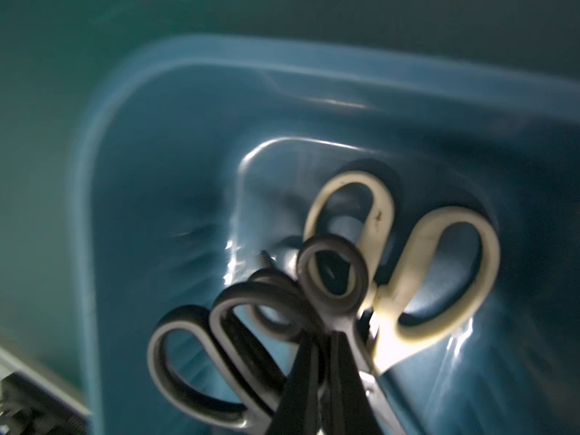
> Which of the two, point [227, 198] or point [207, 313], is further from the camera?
point [227, 198]
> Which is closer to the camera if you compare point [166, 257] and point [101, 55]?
point [166, 257]
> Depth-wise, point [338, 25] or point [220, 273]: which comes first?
point [338, 25]
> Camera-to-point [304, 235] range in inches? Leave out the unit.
4.9
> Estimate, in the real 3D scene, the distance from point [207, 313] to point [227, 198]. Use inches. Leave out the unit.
2.2
